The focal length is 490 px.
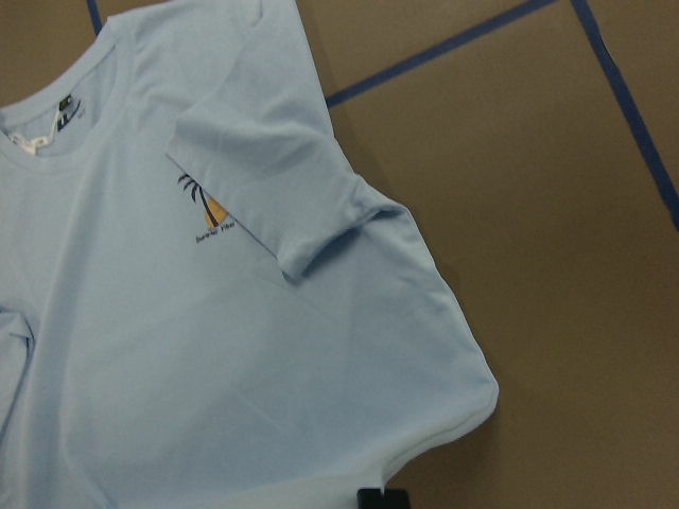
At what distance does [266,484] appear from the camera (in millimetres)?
400

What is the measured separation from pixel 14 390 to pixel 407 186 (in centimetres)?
42.5

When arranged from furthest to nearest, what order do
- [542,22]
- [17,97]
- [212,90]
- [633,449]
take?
[17,97] > [212,90] > [542,22] > [633,449]

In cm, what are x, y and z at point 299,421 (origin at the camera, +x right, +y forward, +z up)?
(-3.3, 39.8, -13.7)

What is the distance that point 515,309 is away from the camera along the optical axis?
36.4cm

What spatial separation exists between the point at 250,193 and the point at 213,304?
0.335 ft

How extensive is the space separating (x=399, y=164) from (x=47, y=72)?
1.250 ft

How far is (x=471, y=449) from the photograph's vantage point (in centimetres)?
36.3

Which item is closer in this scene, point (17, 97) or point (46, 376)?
point (46, 376)

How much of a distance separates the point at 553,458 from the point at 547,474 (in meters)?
0.01

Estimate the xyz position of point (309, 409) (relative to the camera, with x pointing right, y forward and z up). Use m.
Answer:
(-0.026, 0.397, -0.127)

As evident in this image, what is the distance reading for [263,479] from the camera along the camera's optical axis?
402mm

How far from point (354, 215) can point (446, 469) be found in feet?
0.68

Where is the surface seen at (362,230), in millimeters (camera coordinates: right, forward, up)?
(17, 398, 18)

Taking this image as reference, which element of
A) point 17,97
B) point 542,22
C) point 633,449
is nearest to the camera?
point 633,449

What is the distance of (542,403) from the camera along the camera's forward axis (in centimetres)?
35.4

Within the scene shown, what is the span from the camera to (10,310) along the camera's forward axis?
0.49 m

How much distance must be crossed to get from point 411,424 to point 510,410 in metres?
0.07

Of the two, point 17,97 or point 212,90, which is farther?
point 17,97

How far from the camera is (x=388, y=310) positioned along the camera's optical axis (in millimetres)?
387

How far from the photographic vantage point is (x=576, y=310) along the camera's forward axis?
353 mm

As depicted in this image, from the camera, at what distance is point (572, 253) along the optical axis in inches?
14.07

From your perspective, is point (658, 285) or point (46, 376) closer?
point (658, 285)
